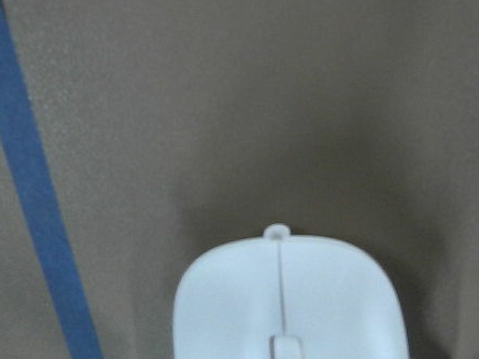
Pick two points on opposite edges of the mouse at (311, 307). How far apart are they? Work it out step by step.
True size ≈ 5.6 cm
Endpoints: (173, 307), (399, 307)
Size in pixels = 399 − 173 = 226 px
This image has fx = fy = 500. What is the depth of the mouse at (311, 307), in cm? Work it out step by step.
Depth = focal length × true size ÷ size in pixels = 500 × 5.6 ÷ 226 = 12.4 cm
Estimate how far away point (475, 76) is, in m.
0.11
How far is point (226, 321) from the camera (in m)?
0.12
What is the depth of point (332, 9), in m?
0.11
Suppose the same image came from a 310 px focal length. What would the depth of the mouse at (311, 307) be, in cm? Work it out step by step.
Depth = focal length × true size ÷ size in pixels = 310 × 5.6 ÷ 226 = 7.7 cm
